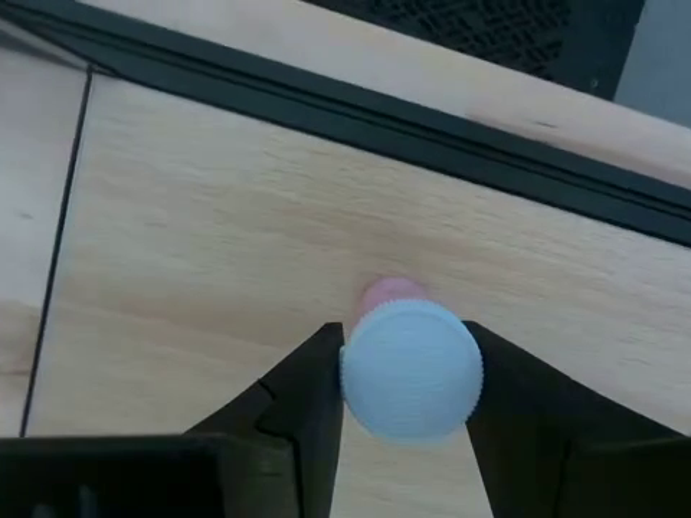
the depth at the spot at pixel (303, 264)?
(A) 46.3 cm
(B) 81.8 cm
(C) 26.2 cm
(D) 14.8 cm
D
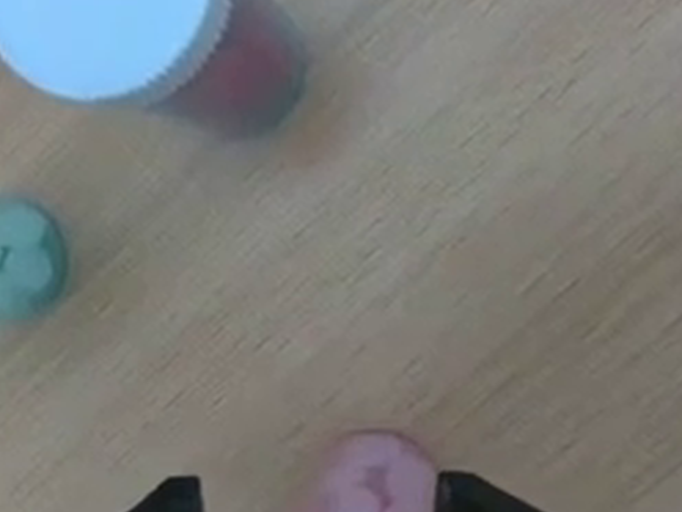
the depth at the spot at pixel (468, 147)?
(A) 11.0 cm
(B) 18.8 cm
B
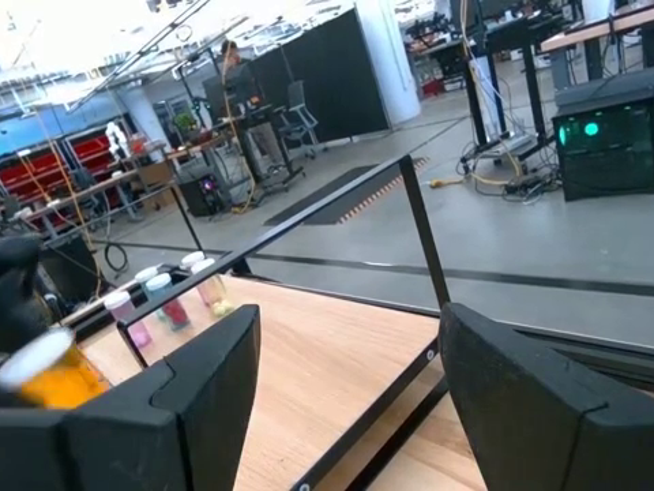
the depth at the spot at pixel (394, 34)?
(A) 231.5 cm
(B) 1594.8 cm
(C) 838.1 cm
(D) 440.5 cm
D
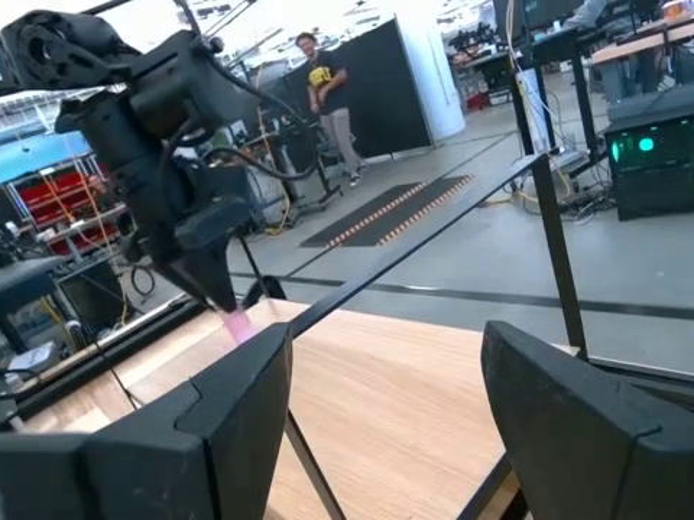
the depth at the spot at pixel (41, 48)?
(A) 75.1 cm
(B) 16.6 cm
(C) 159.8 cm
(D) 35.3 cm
D
